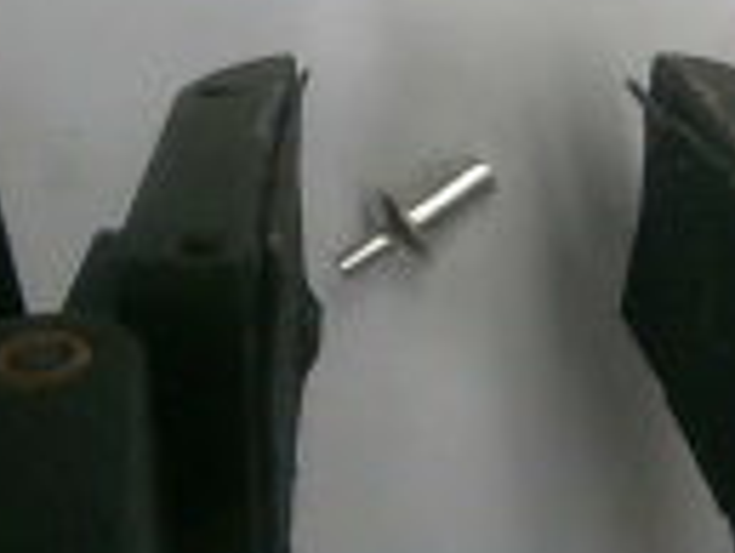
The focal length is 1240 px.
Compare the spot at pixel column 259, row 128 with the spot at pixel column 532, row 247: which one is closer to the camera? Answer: spot at pixel column 259, row 128
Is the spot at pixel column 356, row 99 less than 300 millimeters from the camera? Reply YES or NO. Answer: YES
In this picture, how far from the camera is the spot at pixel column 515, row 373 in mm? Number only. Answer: 122
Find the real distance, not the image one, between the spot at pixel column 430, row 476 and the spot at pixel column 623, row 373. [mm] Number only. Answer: 22
